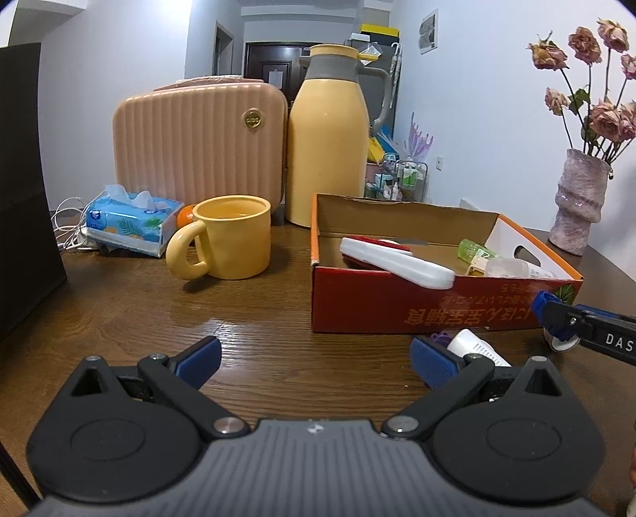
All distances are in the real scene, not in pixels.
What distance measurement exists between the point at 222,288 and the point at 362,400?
0.661 feet

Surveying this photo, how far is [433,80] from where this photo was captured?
67.67 inches

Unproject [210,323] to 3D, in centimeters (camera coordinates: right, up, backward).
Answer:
(-10.3, -5.6, -27.3)

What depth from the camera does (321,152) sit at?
44.2cm

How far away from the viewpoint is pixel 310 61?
1.318 feet

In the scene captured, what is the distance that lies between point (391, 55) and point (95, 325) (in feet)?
10.43

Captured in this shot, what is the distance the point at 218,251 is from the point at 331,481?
0.31 metres

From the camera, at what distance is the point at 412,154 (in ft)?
7.35

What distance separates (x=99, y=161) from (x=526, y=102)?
340.6 cm

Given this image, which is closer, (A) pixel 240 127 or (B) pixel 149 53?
(A) pixel 240 127

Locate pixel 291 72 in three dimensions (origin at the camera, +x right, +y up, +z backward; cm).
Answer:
(-39.2, 294.9, -383.9)

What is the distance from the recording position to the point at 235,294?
0.32 m

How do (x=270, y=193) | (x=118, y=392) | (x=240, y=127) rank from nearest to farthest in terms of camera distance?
(x=118, y=392), (x=240, y=127), (x=270, y=193)

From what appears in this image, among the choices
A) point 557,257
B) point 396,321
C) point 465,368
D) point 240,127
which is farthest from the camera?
point 240,127

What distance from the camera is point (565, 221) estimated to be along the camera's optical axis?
51.3cm

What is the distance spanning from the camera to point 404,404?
0.667 feet

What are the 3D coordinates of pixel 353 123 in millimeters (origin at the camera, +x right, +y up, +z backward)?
(58, 225, -432)

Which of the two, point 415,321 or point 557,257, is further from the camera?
point 557,257

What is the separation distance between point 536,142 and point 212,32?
3262mm

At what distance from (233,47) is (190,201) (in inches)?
161.30

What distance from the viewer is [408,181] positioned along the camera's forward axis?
6.225 ft

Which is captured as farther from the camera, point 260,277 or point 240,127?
point 240,127

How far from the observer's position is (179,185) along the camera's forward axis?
44.3 cm
